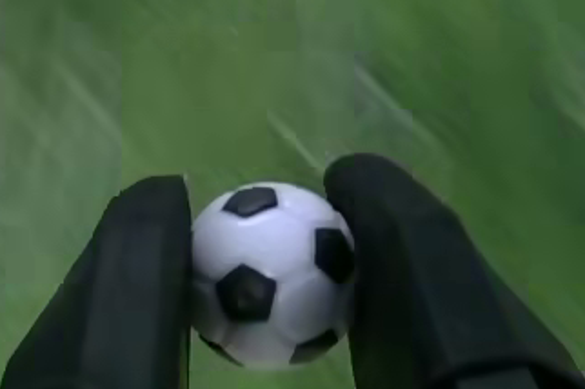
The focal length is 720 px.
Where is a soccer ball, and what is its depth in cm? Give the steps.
Pixel: (271, 271)
Opposite edges: (274, 182), (274, 369)
Size in pixels = 369 − 182 = 187 px
Real size ≈ 2.2 cm
Distance = focal length × real size ÷ size in pixels = 720 × 2.2 ÷ 187 = 8.5 cm
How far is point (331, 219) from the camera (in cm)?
8.4
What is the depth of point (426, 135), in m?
0.195
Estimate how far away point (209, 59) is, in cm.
21.4
